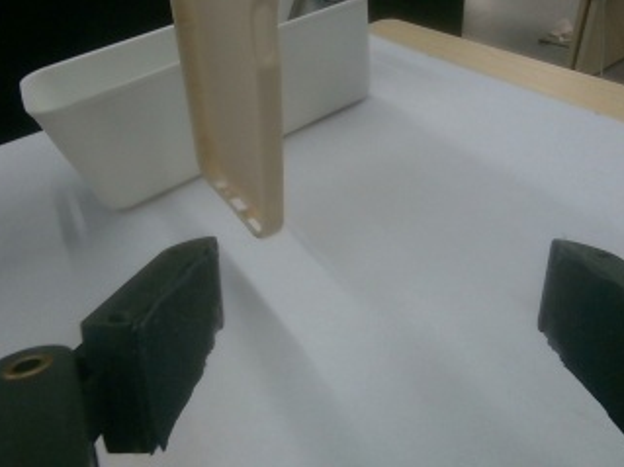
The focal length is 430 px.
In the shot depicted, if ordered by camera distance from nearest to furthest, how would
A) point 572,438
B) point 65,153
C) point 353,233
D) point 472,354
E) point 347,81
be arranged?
point 572,438 < point 472,354 < point 353,233 < point 65,153 < point 347,81

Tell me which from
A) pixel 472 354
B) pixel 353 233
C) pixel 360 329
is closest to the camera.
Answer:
pixel 472 354

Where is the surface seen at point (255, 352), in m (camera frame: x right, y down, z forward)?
(-0.030, 0.065, 0.234)

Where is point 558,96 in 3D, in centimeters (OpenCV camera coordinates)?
(24.1, -13.4, 39.8)

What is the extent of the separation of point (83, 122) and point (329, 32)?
200mm

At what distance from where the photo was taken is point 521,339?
208mm

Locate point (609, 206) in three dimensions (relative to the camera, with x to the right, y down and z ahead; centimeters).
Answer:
(19.1, -1.8, 25.9)

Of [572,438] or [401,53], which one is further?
[401,53]

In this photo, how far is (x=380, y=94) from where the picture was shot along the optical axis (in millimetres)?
416

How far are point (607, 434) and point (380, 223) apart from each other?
0.168m

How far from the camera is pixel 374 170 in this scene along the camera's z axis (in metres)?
0.331

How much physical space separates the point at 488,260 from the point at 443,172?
91 millimetres

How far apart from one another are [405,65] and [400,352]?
1.133 feet

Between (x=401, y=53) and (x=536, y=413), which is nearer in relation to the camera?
(x=536, y=413)

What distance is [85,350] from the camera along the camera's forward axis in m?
0.068

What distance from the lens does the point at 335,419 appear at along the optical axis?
0.199 metres

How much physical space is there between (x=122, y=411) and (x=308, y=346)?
0.166m

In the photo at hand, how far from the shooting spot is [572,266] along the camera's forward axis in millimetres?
82

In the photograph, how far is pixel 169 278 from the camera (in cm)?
7.9

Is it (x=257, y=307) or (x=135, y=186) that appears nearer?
(x=257, y=307)

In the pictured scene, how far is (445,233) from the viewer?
270mm

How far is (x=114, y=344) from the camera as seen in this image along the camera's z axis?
0.066m

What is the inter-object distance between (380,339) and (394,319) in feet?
0.047
